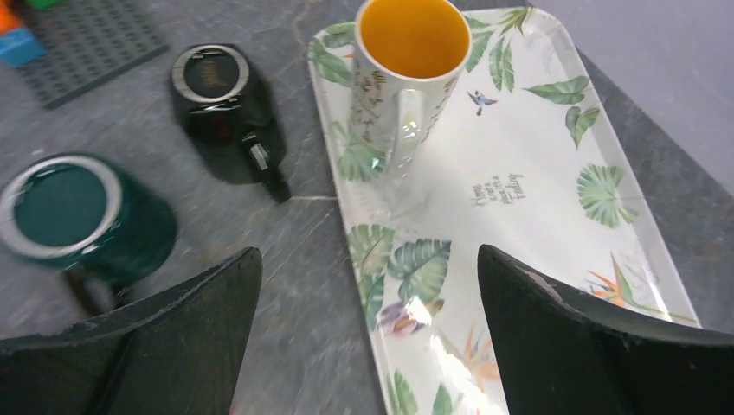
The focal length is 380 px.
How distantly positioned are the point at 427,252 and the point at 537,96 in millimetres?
227

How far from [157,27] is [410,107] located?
30.5 centimetres

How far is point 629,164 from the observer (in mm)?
392

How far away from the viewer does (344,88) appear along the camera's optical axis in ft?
1.282

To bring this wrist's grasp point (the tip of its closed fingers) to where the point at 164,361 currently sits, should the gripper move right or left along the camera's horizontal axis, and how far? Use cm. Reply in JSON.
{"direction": "left", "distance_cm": 4.3}

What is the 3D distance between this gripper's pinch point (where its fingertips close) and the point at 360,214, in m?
0.203

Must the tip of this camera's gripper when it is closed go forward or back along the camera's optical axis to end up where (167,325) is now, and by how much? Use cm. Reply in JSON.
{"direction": "back", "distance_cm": 6.8}

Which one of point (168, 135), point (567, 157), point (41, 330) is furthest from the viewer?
point (567, 157)

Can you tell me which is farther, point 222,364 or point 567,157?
point 567,157

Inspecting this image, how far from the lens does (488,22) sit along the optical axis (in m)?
0.440

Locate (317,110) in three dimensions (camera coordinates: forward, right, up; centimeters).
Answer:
(38.5, -5.7, 10.1)

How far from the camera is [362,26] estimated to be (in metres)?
0.273

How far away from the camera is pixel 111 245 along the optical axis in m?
0.251

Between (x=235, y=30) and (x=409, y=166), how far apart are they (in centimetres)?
24.0

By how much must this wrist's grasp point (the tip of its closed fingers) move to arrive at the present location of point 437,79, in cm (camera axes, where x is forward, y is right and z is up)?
(11.1, 4.7, 10.8)

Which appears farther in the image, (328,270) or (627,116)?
(627,116)

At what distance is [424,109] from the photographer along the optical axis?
292mm

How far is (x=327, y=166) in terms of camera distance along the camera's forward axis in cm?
36.8

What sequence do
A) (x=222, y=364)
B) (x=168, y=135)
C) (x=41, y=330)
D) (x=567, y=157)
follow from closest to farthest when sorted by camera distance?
(x=222, y=364) → (x=41, y=330) → (x=168, y=135) → (x=567, y=157)

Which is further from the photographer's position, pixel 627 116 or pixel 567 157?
pixel 627 116

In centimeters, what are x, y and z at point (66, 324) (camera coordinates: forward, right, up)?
(29.9, -24.8, -9.4)

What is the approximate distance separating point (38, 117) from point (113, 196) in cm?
18.4

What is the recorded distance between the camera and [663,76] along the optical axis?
17.03 inches

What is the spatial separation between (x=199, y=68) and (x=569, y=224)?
358 mm

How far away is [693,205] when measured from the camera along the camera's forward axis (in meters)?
0.412

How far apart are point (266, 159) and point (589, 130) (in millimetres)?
352

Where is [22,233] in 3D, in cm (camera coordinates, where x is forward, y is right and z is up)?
(23.7, -22.4, -1.6)
